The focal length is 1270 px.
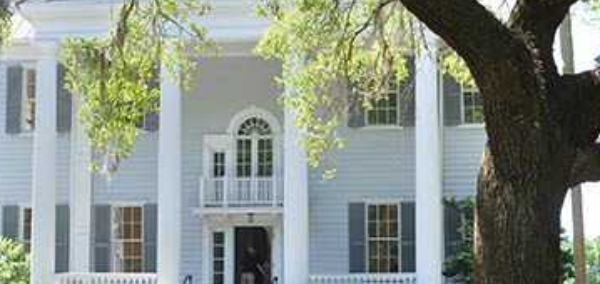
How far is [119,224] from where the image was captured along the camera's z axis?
92.4 feet

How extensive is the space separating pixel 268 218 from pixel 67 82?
12.1 m

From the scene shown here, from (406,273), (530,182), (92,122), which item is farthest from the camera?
(406,273)

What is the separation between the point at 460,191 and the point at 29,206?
9665 millimetres

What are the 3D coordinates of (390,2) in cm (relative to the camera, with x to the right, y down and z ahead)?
(103, -161, 1476)

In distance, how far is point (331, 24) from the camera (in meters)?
15.1

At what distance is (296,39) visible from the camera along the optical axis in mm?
15919

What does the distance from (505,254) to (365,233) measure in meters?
17.9

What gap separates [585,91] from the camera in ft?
31.2

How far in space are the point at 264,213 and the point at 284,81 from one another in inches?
375

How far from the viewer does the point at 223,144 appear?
28.0 m

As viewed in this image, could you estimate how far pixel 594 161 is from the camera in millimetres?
9696

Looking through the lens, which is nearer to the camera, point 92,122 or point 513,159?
point 513,159

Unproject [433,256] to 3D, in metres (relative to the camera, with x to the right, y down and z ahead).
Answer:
(2.50, 2.15, 24.12)

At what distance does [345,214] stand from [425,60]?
163 inches

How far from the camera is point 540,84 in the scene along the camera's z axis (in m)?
9.28

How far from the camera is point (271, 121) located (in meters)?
27.6

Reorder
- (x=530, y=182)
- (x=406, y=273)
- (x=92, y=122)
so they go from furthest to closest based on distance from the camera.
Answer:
(x=406, y=273) → (x=92, y=122) → (x=530, y=182)

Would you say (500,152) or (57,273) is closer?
(500,152)

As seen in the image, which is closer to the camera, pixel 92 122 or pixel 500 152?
pixel 500 152

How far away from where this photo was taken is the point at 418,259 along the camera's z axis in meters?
24.2

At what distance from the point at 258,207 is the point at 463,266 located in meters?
4.69

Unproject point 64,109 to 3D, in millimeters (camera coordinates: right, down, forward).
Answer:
(-5255, -728, 28047)
